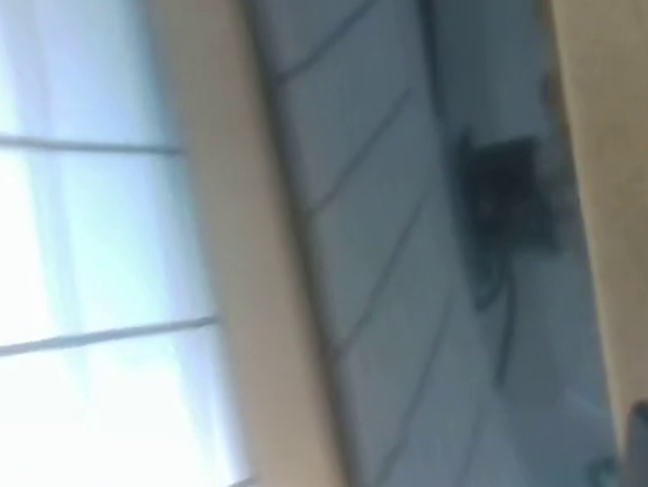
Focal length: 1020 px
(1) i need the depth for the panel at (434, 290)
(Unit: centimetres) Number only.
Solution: 25.8
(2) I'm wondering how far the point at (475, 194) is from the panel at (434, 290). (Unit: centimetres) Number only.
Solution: 2.7
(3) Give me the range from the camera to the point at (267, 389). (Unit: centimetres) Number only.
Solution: 28.8
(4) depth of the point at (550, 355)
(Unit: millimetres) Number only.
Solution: 244
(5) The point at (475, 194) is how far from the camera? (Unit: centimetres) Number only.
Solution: 24.9
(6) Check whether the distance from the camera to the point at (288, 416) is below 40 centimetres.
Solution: yes
